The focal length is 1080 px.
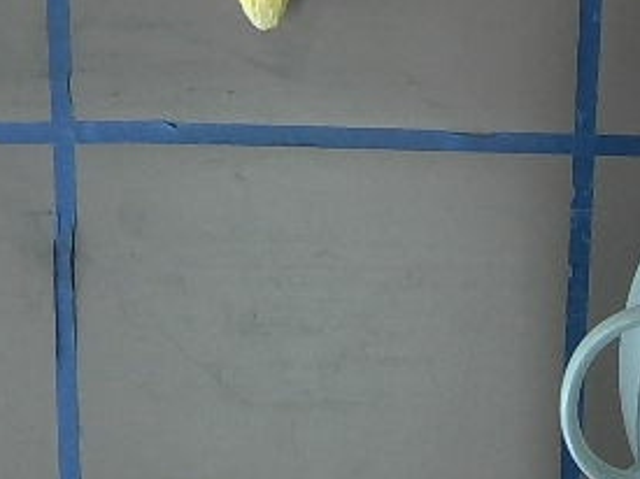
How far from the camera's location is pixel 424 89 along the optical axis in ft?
1.584

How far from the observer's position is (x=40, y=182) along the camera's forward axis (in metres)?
0.521

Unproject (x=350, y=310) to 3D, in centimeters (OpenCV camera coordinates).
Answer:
(1.5, 3.3, 51.2)

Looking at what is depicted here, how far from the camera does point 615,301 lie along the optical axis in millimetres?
490

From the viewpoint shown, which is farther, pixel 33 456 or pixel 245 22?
pixel 33 456

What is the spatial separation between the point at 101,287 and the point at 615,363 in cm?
24.3

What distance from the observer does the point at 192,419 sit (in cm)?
53.6

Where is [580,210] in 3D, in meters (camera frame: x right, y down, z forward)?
(0.119, -0.013, 0.483)

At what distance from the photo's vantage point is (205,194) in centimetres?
51.0

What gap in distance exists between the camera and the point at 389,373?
0.515 m

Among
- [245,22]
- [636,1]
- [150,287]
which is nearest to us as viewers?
[636,1]

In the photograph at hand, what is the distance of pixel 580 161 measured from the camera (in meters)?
0.478

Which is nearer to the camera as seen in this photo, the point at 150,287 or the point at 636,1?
the point at 636,1

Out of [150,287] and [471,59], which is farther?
[150,287]

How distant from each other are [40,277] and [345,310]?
0.144m

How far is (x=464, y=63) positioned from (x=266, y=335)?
0.519 feet

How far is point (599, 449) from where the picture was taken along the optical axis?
0.507 m

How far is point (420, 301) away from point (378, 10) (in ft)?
0.446

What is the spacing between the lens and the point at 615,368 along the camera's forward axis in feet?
1.632

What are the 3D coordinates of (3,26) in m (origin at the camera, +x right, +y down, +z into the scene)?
(-0.143, -0.098, 0.507)

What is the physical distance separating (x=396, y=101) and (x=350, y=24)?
41 millimetres

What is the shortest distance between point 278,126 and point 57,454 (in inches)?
7.61

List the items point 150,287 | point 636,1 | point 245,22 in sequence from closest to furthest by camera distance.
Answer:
point 636,1
point 245,22
point 150,287
